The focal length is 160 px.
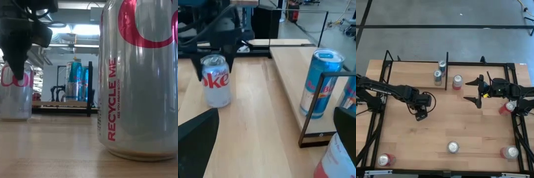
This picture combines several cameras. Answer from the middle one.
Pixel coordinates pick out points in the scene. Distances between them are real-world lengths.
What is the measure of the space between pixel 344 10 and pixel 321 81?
485.3 cm

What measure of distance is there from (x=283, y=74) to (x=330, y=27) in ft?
12.86

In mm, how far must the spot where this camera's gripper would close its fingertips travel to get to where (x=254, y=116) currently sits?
289

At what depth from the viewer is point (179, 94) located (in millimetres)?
436

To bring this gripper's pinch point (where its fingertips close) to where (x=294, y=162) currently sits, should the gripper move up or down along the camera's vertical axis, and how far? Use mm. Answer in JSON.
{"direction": "down", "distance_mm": 121}

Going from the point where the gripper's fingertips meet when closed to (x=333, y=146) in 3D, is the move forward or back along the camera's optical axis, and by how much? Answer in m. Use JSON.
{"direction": "forward", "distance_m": 0.109}

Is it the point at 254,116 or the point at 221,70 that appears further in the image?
the point at 254,116

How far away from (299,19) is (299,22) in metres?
0.30

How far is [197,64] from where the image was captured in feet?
1.07

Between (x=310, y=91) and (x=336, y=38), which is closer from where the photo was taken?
(x=310, y=91)

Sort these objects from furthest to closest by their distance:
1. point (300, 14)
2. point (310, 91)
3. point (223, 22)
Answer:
point (300, 14) > point (310, 91) > point (223, 22)

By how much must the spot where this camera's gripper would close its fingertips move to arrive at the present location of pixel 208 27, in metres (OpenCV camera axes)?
(-0.105, -0.122, 0.158)

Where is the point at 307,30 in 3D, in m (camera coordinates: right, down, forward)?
(0.845, -1.210, 3.386)

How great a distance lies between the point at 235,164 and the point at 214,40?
0.23m

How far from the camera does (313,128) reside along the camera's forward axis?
319mm

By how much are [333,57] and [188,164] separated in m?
0.27

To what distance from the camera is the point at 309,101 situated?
0.32 metres

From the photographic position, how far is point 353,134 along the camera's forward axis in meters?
0.09

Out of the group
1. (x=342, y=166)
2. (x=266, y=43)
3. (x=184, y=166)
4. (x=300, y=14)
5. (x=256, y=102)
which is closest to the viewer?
(x=184, y=166)

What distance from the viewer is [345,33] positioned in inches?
136.91

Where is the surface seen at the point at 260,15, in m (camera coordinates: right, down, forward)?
(-0.101, -1.089, 2.381)

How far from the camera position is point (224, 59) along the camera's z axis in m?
0.36

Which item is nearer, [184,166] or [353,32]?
[184,166]

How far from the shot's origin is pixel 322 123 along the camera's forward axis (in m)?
0.33

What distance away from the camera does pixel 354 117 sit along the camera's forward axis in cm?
9.0

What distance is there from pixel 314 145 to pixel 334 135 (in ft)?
0.40

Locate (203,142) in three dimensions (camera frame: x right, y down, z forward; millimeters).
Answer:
(-33, 27, 82)
